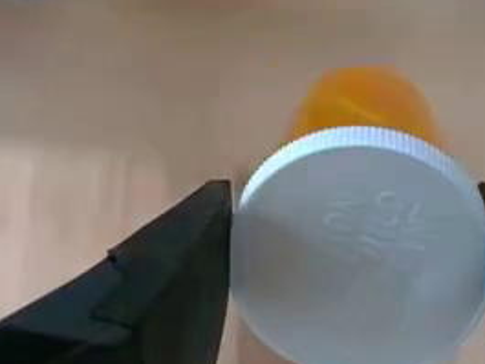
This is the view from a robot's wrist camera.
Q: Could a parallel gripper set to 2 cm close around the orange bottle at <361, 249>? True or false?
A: false
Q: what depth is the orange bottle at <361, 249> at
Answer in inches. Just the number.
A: 3.6
